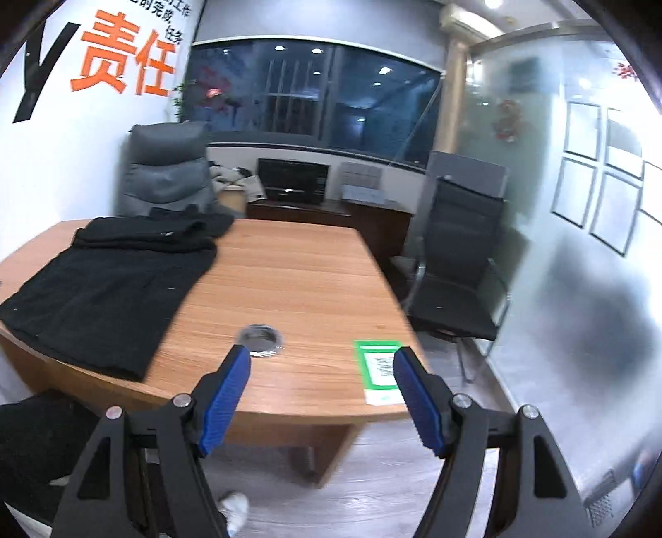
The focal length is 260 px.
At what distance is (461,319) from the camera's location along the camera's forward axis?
115.0 centimetres

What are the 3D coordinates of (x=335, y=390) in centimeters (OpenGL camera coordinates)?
(1.8, -14.7, -31.8)

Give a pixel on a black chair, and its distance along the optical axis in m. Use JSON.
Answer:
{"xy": [459, 264], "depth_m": 1.436}

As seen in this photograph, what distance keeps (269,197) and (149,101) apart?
1.27 meters

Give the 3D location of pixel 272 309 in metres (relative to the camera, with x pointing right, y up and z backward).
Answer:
(-0.089, -0.051, -0.446)

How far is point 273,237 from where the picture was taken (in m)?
0.71

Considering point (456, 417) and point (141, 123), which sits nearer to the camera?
point (456, 417)

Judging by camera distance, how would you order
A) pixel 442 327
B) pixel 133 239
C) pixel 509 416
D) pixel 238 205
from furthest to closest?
pixel 238 205 → pixel 442 327 → pixel 133 239 → pixel 509 416

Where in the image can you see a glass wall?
[579, 206]

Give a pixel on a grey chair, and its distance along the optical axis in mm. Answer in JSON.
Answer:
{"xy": [166, 169], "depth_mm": 1207}

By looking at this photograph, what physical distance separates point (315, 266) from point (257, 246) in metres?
0.17

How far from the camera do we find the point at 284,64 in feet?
5.64

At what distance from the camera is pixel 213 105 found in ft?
5.69

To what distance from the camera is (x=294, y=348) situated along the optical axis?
1.225 ft

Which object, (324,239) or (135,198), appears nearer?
(324,239)

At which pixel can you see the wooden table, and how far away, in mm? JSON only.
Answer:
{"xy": [298, 281], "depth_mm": 536}

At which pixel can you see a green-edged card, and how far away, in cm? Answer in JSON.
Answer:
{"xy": [379, 371], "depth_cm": 35.7}

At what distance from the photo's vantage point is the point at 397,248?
2086 millimetres

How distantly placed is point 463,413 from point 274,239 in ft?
2.24

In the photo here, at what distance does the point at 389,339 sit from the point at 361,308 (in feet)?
0.29

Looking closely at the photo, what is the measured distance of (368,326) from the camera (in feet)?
1.45

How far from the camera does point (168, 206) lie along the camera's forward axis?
127.5 cm
